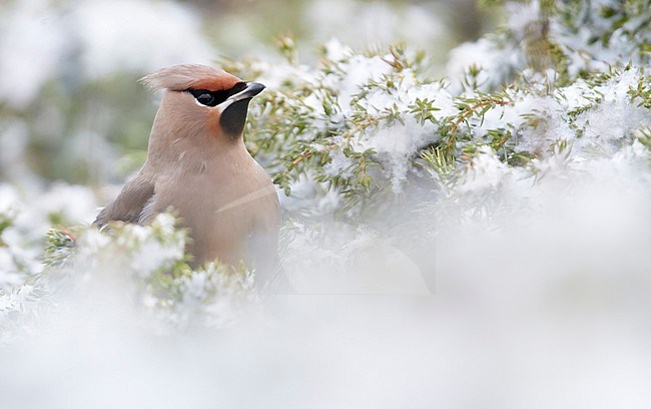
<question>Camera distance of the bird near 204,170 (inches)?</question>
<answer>approx. 22.0in</answer>
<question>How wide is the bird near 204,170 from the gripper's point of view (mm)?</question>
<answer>approx. 67mm</answer>
